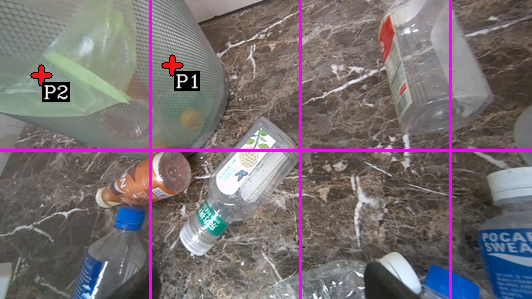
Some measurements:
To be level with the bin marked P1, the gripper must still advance 19 cm.
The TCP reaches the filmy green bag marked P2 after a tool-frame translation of 16 cm left, 7 cm up and 11 cm forward.
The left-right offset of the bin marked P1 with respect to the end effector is 10 cm left.
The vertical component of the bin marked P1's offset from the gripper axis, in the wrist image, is 6 cm up.
